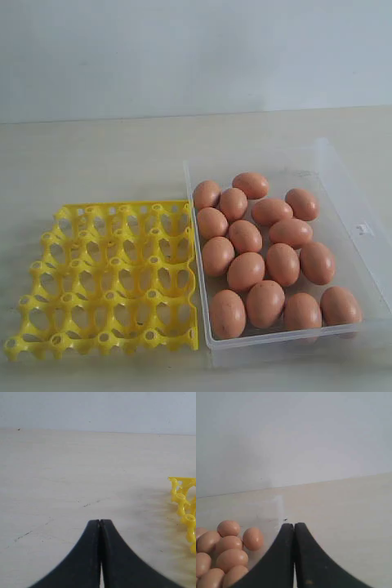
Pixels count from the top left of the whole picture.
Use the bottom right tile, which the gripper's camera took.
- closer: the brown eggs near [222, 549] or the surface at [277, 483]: brown eggs near [222, 549]
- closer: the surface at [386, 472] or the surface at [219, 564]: surface at [219, 564]
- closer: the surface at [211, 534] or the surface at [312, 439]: surface at [211, 534]
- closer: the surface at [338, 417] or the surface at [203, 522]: surface at [203, 522]
